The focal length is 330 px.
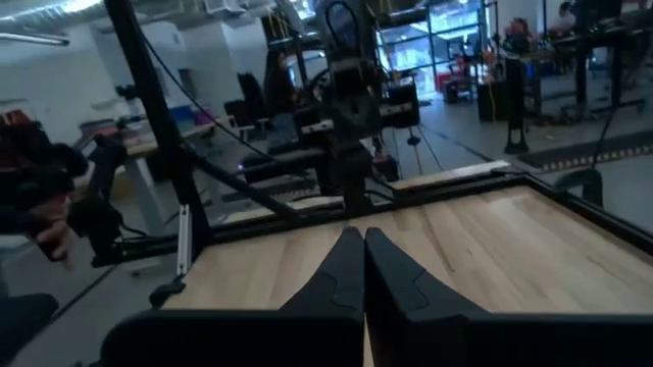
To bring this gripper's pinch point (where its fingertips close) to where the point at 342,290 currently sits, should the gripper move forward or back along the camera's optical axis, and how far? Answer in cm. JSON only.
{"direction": "back", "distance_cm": 4.4}

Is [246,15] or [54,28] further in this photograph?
[246,15]

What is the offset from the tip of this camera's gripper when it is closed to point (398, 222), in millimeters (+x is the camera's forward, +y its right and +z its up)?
(563, 133, -57)

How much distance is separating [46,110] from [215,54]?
1.865 m

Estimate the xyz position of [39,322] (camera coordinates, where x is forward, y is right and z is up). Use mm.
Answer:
(1181, -1034, -494)

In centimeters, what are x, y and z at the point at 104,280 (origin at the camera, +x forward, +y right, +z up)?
(249.2, -168.7, -72.5)

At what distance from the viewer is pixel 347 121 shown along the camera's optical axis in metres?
0.471

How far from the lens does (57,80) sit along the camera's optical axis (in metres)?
3.245

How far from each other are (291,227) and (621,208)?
2312mm

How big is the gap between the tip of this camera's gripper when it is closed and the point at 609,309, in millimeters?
414

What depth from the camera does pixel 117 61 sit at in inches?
135.38

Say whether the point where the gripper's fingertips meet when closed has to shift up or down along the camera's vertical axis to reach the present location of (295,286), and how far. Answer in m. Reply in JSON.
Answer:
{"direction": "down", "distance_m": 0.146}

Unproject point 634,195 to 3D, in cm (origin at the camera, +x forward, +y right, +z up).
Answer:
(215.2, 200.6, -6.6)

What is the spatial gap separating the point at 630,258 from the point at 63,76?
14.110 feet

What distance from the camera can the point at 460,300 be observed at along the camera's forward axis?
61 millimetres

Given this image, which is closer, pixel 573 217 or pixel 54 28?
pixel 573 217

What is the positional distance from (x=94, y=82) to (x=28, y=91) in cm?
54.6

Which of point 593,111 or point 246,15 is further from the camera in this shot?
point 246,15

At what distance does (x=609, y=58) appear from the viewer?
11.288ft

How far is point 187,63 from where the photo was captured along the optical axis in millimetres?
4077

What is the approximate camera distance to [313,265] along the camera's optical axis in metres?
0.587

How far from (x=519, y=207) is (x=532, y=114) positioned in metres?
3.643

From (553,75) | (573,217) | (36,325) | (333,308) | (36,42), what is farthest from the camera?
(553,75)

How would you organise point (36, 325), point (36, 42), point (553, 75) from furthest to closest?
point (553, 75), point (36, 42), point (36, 325)

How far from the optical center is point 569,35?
11.367 feet

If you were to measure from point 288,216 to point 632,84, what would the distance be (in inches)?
173.97

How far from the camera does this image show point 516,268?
1.514ft
